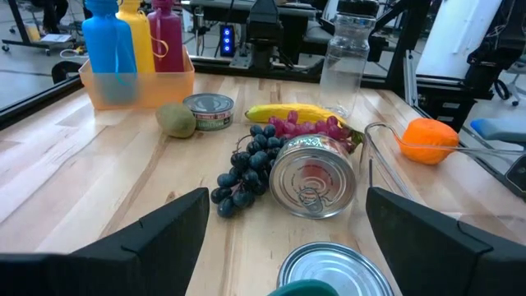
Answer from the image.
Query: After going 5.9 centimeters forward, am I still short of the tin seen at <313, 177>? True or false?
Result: True
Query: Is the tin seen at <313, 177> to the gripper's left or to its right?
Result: Right
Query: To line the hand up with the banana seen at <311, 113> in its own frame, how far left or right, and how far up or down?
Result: 0.067 meters to the right, 0.041 meters down
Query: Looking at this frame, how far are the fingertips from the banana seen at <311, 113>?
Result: 0.363 meters
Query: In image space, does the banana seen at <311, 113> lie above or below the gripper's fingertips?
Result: Above
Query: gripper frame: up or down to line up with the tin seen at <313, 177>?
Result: Down
